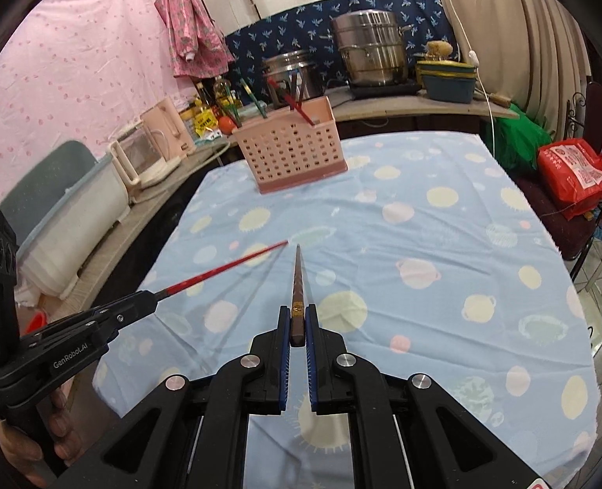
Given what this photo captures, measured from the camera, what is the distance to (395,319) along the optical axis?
0.716 ft

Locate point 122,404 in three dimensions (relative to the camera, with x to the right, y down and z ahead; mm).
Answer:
(-251, 221, 214)

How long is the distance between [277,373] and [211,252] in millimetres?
358

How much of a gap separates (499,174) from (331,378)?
472 mm

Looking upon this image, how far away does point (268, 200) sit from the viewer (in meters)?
0.460

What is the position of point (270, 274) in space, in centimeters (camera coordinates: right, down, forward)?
(-4.0, 4.0, 31.7)

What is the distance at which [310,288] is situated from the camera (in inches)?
11.00

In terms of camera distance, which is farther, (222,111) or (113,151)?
(222,111)

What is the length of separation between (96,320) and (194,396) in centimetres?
10.3

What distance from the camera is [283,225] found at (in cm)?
38.8

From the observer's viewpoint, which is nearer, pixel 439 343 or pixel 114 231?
pixel 439 343

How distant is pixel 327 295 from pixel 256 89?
138.0 cm

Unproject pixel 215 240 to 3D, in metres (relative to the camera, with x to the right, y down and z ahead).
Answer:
(-0.154, -0.008, 0.419)

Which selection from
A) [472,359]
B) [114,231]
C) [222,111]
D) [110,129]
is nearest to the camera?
[472,359]

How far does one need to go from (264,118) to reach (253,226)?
0.734 ft

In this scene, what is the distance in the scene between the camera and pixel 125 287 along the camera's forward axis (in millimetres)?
679

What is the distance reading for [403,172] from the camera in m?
0.399

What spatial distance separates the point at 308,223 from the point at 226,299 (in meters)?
0.164

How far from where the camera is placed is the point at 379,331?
0.708ft

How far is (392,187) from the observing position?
373mm

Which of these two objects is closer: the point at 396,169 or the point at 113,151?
the point at 396,169

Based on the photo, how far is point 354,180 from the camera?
41.9cm

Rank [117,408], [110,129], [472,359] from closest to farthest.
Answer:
[472,359], [117,408], [110,129]
